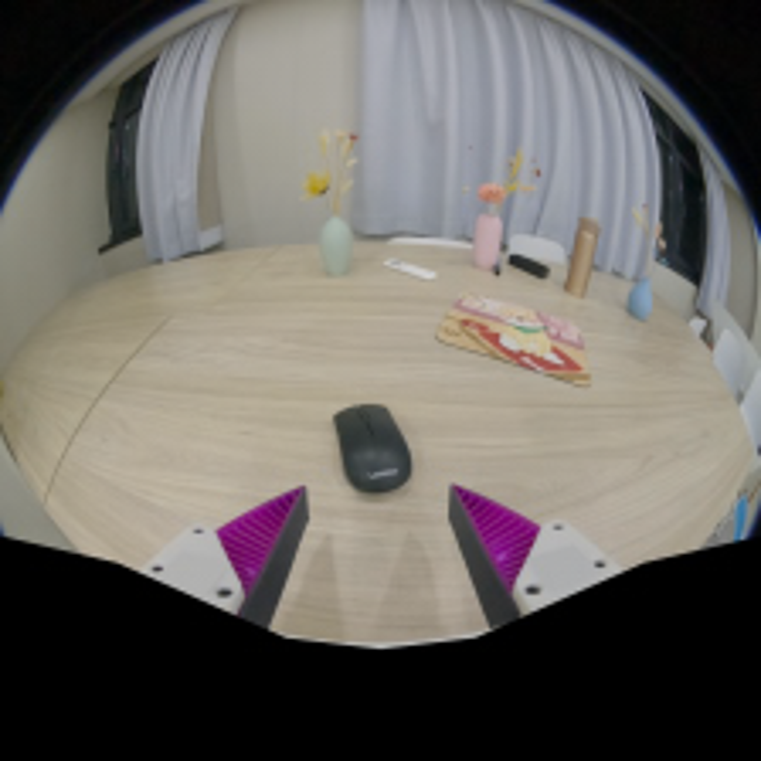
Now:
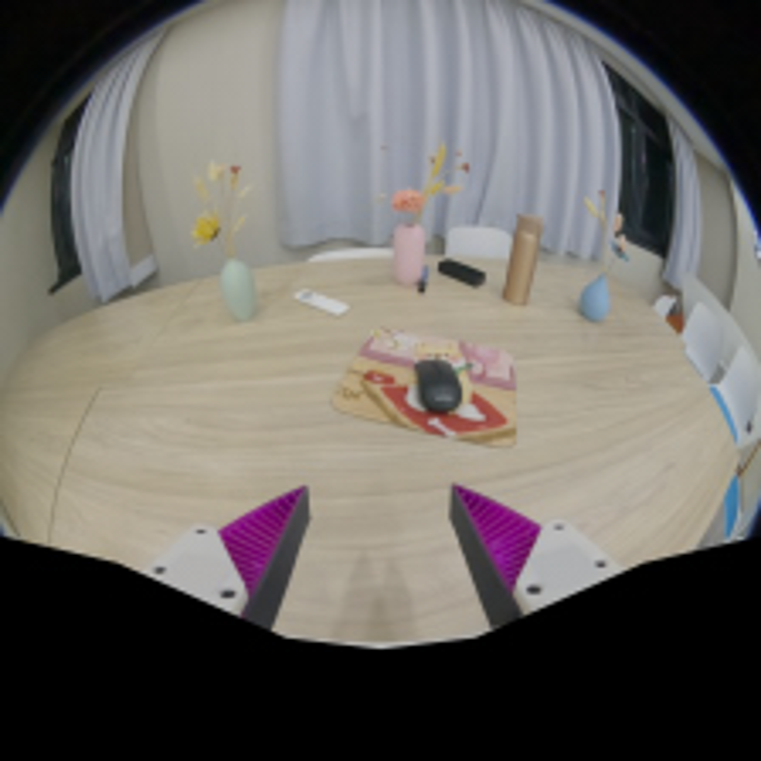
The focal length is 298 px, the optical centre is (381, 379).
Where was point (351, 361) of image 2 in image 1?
[447, 311]
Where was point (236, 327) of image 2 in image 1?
[329, 279]
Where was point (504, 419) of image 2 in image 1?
[580, 367]
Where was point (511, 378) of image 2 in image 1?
[580, 342]
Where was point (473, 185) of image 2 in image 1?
[533, 198]
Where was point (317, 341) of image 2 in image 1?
[412, 295]
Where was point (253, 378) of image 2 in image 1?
[354, 314]
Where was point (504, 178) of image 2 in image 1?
[560, 194]
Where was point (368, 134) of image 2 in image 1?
[444, 138]
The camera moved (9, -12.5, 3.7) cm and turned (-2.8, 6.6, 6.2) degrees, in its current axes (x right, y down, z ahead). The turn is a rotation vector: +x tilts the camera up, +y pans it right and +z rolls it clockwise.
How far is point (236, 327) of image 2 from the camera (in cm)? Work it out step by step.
In image 1: (329, 279)
Lens distortion: too large to triangulate
Depth by eye ≈ 55.3 cm
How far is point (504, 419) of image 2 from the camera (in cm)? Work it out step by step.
In image 1: (580, 367)
Lens distortion: too large to triangulate
Depth by eye ≈ 38.5 cm
